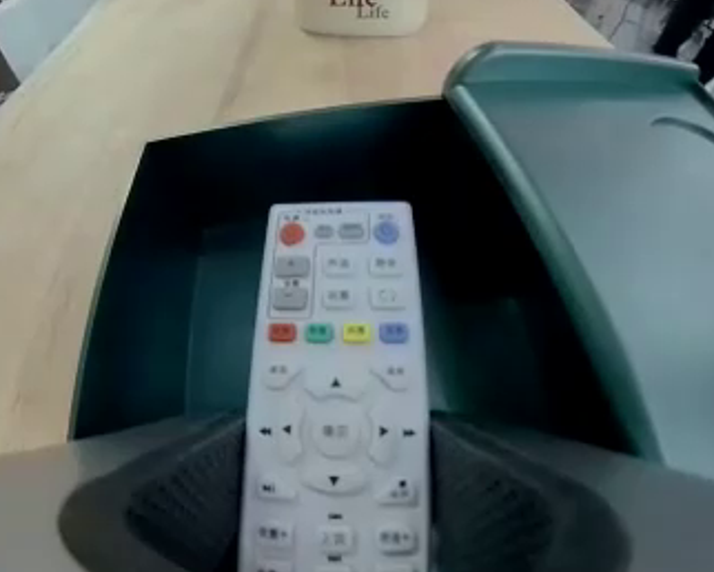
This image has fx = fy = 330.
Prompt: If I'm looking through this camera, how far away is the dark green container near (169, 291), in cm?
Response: About 11.5 cm

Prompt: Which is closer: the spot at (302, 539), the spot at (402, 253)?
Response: The spot at (302, 539)

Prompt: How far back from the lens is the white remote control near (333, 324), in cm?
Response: About 9.7 cm

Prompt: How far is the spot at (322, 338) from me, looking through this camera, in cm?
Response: About 9.6 cm

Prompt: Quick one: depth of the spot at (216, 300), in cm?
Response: About 13.5 cm

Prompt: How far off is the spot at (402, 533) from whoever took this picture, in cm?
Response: About 7.5 cm

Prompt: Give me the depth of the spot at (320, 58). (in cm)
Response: About 22.4 cm

